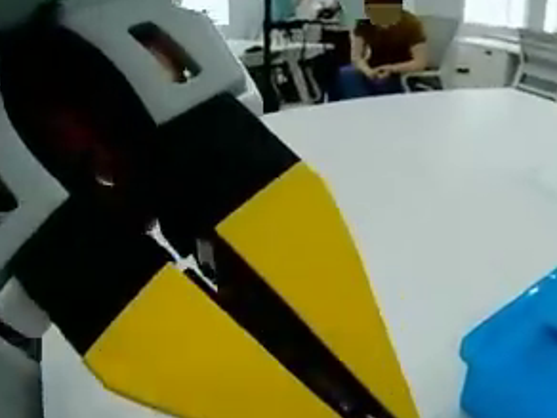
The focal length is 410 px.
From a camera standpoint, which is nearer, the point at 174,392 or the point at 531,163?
the point at 174,392

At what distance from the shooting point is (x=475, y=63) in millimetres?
2847

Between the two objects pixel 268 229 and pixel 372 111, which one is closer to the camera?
pixel 268 229

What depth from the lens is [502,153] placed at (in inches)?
21.20

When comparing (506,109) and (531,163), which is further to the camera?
(506,109)

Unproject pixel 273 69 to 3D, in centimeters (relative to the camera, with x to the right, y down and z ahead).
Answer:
(-6.5, -79.4, 223.9)

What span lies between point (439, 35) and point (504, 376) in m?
2.328

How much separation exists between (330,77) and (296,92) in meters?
0.216

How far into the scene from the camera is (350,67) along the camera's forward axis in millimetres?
2095

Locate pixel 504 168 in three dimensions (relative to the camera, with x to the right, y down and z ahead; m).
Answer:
(0.302, -0.062, 0.486)

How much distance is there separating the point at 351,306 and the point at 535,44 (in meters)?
3.050

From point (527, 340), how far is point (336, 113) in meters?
0.605

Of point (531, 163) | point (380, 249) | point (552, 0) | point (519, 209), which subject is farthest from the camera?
point (552, 0)

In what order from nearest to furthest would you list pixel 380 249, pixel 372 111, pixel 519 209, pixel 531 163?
pixel 380 249 → pixel 519 209 → pixel 531 163 → pixel 372 111

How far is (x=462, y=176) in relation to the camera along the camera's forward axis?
472 mm

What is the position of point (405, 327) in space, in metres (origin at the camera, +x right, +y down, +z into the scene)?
(0.087, 0.083, 0.263)

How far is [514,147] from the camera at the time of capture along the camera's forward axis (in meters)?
0.560

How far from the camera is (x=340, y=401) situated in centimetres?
6.2

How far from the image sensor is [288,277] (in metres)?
0.062

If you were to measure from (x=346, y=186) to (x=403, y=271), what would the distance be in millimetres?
172

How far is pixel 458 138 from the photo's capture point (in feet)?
1.976

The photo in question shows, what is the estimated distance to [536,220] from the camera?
36.6cm

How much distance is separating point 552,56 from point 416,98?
2153 millimetres
